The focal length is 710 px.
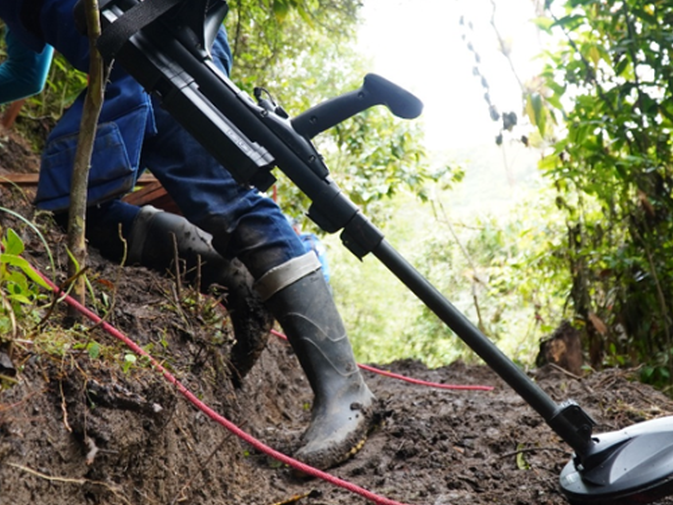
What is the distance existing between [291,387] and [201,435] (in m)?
1.68

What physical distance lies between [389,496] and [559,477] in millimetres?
441

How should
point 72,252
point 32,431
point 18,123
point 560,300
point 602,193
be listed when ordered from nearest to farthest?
1. point 32,431
2. point 72,252
3. point 602,193
4. point 18,123
5. point 560,300

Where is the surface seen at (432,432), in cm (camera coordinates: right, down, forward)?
(29, 55, 220)

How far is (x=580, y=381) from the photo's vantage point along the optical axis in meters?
2.72

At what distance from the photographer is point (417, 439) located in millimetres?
2150

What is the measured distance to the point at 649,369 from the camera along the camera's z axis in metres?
2.90

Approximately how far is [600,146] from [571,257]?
60cm

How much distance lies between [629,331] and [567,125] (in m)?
0.95

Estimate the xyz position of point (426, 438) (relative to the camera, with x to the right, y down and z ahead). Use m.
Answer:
(0.27, 0.56, 2.16)

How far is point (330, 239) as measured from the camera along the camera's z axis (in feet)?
38.6

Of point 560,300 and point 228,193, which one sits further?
point 560,300

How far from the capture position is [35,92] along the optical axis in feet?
9.21

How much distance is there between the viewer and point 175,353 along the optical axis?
6.52ft

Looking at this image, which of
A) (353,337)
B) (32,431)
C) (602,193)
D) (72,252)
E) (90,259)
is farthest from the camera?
(353,337)

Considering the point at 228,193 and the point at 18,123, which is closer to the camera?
the point at 228,193

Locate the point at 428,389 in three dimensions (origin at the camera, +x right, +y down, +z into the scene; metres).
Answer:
(0.40, 0.59, 3.10)

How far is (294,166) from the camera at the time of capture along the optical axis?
73.7 inches

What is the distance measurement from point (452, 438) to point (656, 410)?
667 mm

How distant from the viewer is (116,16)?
73.3 inches

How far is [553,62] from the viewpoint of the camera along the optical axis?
10.7 feet

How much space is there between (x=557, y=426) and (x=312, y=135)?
3.14ft

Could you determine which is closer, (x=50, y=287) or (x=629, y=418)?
(x=50, y=287)
